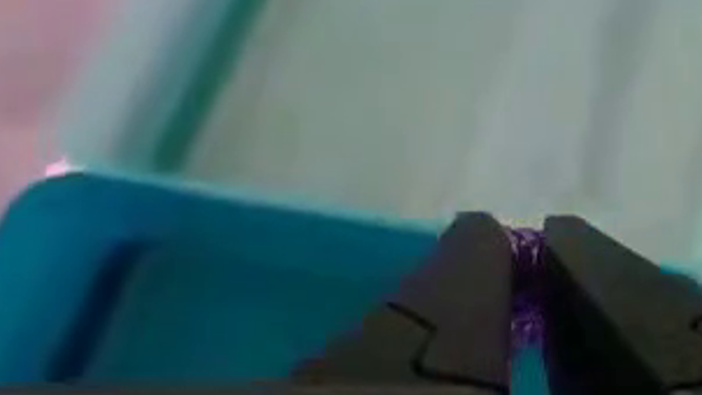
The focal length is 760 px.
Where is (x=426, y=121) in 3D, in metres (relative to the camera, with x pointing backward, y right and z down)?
(-0.312, 0.032, -0.032)

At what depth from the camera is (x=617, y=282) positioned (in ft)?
0.254

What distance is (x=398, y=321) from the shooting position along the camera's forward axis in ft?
0.230

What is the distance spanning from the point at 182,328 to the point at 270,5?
0.157 m

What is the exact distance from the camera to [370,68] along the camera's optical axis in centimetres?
33.0

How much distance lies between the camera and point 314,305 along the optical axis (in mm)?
279

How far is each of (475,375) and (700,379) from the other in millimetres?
18

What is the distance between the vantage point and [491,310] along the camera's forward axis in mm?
72

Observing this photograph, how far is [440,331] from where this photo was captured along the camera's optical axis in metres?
0.068

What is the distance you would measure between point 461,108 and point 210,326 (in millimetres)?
130

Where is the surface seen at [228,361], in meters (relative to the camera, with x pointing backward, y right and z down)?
(-0.282, -0.043, 0.058)

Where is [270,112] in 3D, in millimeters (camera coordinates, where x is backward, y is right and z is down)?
(-336, -34, -38)

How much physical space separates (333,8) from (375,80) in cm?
4.6

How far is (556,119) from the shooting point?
0.295 meters

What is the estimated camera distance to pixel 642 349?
6.3cm

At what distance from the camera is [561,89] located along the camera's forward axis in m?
0.299
